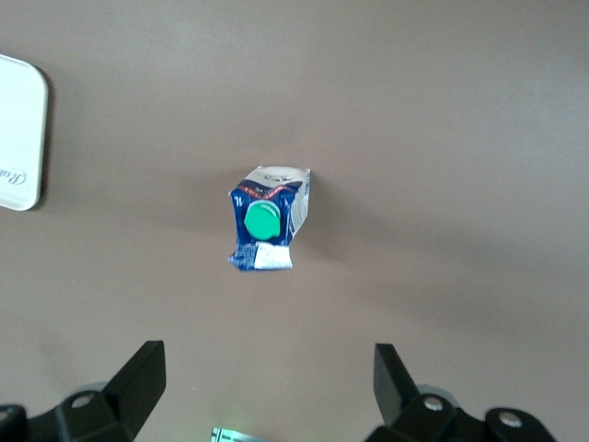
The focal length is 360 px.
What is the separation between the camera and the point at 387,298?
0.540m

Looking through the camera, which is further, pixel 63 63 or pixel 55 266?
pixel 55 266

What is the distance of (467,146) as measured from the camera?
1.544ft

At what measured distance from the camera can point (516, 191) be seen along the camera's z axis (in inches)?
18.86

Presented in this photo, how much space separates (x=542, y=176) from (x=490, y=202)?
0.234 feet

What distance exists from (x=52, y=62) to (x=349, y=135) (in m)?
0.430

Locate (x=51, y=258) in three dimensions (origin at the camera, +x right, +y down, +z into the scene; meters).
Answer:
(-0.407, 0.059, 0.583)

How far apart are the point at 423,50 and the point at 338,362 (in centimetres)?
47.4

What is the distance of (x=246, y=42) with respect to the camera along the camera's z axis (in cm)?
46.5

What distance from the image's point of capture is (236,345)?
0.592 metres

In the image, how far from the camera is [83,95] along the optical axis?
50.6 centimetres

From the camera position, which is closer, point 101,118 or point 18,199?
point 101,118

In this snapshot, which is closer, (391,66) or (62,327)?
(391,66)

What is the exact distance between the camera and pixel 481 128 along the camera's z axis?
0.463m

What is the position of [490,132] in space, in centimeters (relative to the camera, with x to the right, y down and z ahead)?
(25.4, -11.8, 46.3)

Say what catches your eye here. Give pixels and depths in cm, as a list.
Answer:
- milk (263, 219): 32.0 cm

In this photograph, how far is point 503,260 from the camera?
19.90 inches

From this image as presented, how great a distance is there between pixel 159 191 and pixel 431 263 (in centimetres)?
41.6
